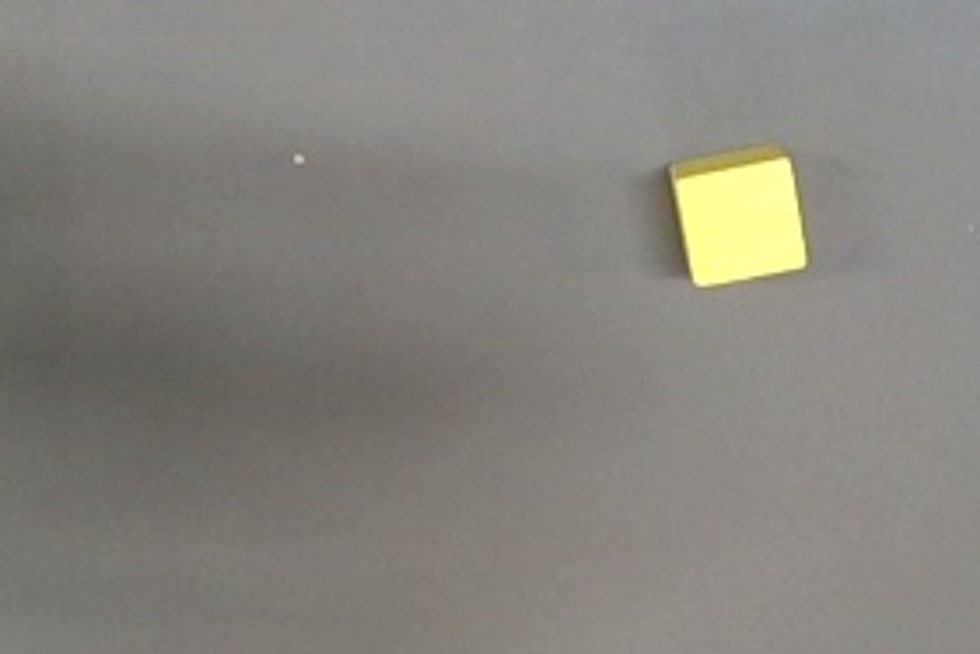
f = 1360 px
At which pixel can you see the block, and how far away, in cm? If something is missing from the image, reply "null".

(x=740, y=218), 57.7 centimeters

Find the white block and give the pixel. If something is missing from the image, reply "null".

null

